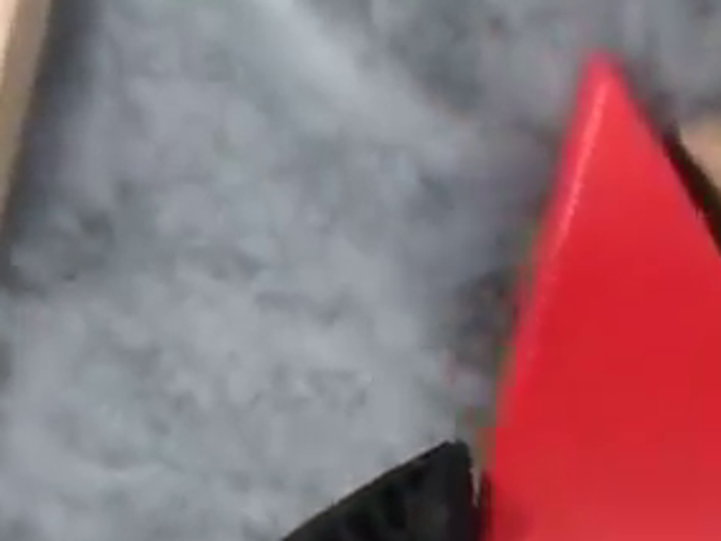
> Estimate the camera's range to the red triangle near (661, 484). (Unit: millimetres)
109mm
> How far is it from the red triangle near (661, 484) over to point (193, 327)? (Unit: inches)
2.0in
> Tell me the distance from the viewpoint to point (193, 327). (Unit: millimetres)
124mm
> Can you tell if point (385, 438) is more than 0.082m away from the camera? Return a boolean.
true
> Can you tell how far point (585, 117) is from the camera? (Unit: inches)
3.8in
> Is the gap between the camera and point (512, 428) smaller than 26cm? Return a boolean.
true
